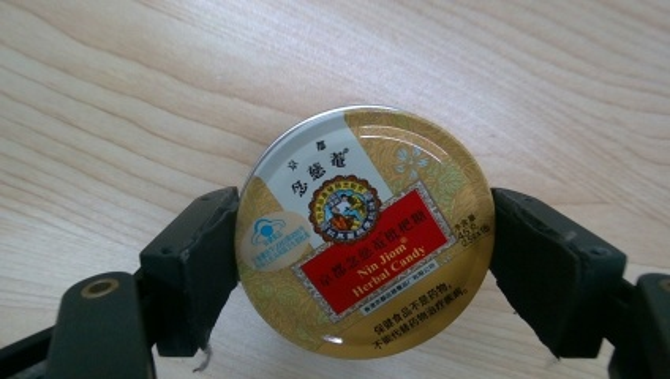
What distance separates the round gold tin near [364, 237] from the camera? Tell me briefly.
Answer: Around 3.0 in.
what depth is the surface at [463, 32] at
Answer in a sentence.
Answer: It's about 4.7 in away.
I want the one farther from the camera, the surface at [101, 111] or the surface at [361, 346]. Tell me briefly.
Answer: The surface at [101, 111], I'd say.
